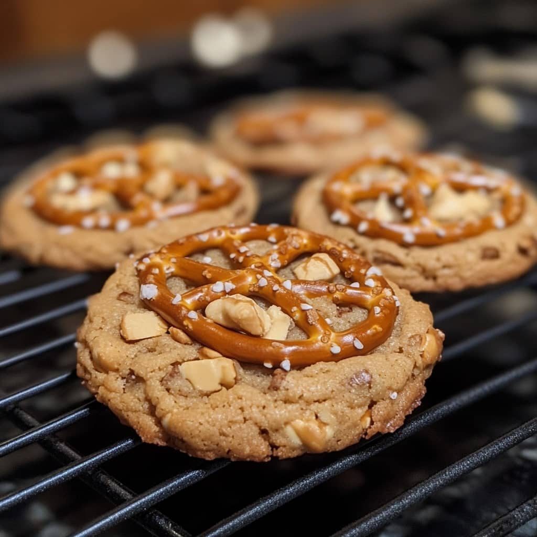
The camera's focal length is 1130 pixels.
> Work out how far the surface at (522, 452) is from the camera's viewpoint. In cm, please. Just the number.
27.3
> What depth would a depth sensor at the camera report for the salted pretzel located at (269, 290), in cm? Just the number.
24.6
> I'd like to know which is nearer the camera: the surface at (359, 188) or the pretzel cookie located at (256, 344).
pretzel cookie located at (256, 344)
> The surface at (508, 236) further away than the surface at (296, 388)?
yes
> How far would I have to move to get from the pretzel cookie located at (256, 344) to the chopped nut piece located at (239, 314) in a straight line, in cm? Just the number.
0.7
